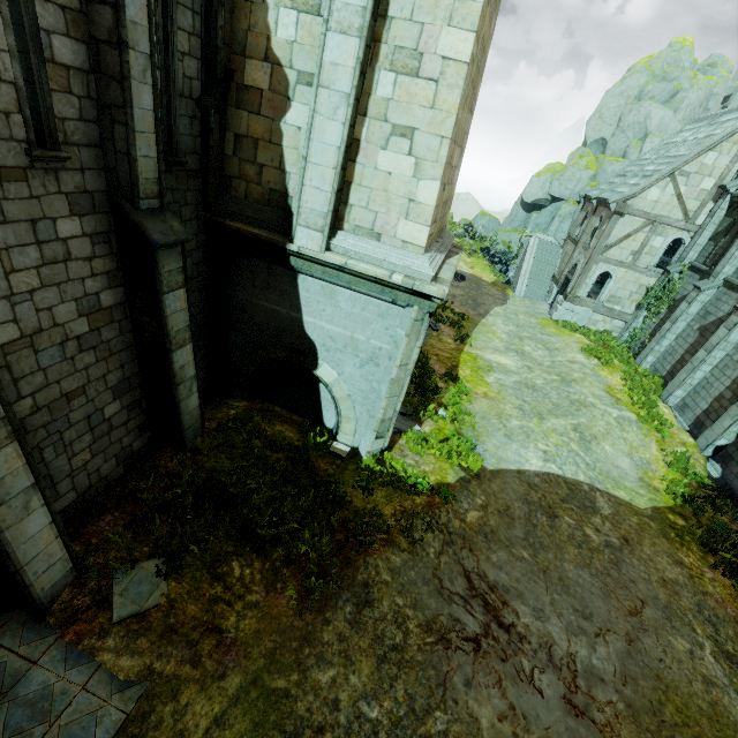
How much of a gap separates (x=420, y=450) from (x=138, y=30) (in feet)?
31.9

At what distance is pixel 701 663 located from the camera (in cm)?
770

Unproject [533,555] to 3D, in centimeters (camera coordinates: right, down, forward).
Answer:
(394, 446, 884)

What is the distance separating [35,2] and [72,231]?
251 cm

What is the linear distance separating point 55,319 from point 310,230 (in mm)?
4418

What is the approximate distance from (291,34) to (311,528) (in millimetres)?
9284

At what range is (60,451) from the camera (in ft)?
20.2

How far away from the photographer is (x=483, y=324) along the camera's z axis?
21.3m

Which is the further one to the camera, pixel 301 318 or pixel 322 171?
pixel 301 318

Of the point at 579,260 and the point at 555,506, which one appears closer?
the point at 555,506

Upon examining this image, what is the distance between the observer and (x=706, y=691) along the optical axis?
7234 millimetres

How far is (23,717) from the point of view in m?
4.85

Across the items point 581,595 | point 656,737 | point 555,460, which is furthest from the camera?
point 555,460

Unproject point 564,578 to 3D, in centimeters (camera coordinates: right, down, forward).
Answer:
(451, 483, 852)

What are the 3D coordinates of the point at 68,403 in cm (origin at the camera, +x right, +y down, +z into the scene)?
(-494, 56, 607)

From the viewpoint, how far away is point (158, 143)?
18.7 ft

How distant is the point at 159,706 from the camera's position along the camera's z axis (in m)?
5.30

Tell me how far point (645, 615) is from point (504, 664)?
3.96 metres

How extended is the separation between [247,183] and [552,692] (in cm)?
1129

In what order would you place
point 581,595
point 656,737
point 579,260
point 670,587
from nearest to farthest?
point 656,737
point 581,595
point 670,587
point 579,260

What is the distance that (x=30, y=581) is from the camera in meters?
5.36

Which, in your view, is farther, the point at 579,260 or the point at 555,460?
the point at 579,260

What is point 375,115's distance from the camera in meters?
6.66
